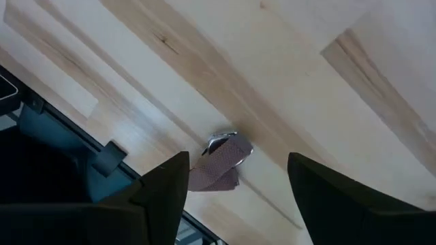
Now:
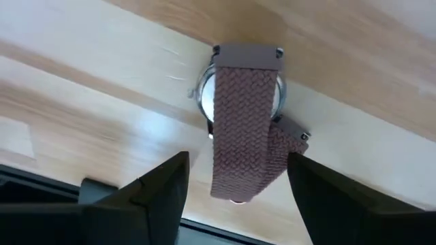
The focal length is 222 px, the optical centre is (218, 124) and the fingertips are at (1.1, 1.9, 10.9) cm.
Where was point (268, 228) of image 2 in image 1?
[212, 217]
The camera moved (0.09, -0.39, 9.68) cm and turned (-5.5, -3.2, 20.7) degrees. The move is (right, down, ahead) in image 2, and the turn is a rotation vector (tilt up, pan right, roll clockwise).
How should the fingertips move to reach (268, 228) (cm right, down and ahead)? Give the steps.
In image 1: (212, 217)
Lens distortion: small
With the camera's turn undone = (212, 217) rotated by (5.5, 3.2, -20.7) degrees = (253, 188)
Disparity in y = 188 − 228 = -40 px
Pixels from centre = 188 − 124 = 64 px
Depth = (focal length × move down − pixels from centre × move ahead) / disparity = (222 × (-0.39) − 64 × 9.68) / (-40) = (-86.58 − 619.52) / (-40) = -706.1 / (-40) = 17.7 cm
Right of the camera ≈ 4.1 cm
Down from the camera ≈ 8.4 cm
Offset = (right, down, depth) − fingertips = (4.1, 8.4, 17.7) − (1.1, 1.9, 10.9) = (3.0, 6.5, 6.8) cm
Would the fingertips close on that exact spot? no
